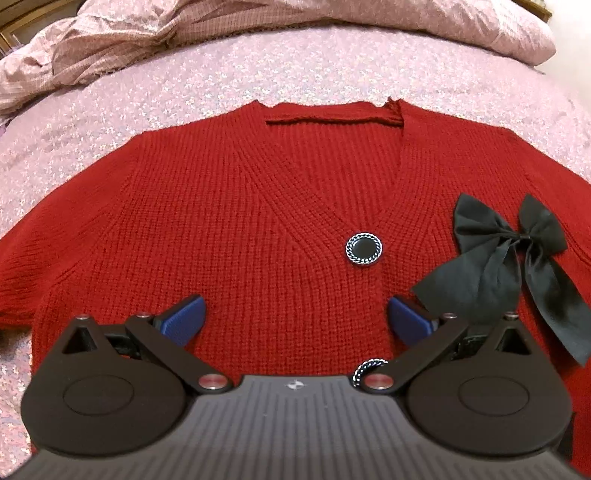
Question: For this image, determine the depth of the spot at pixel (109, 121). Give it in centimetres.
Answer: Somewhere near 27.7 centimetres.

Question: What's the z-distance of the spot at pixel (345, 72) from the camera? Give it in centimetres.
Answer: It's 31.7 centimetres away.

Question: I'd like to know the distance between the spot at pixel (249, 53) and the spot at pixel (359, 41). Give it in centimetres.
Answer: Around 19.6 centimetres.

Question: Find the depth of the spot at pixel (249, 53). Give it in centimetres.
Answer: 36.7 centimetres, roughly.

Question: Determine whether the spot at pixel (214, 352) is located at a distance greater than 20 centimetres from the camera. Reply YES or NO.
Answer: NO.

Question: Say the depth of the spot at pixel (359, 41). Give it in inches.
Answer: Maybe 15.6 inches.

